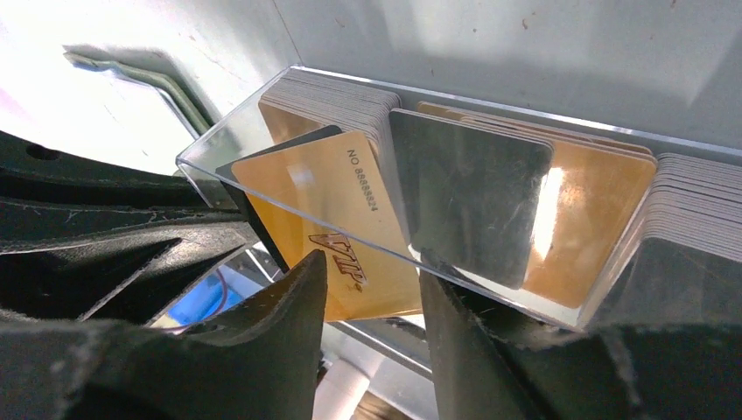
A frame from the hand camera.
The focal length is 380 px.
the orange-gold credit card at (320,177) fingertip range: 39 millimeters
